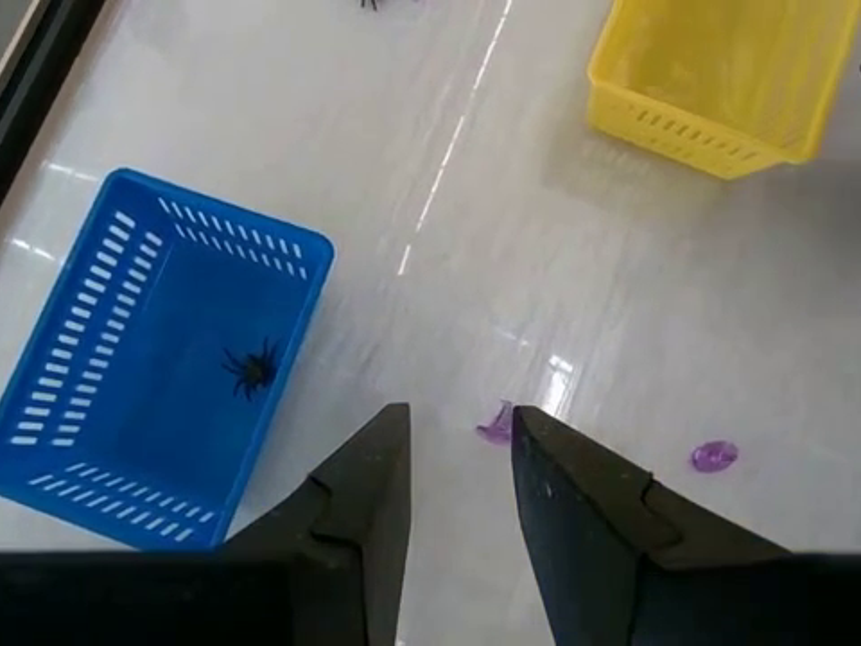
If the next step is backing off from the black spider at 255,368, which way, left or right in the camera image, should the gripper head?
right
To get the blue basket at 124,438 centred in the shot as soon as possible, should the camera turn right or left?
left
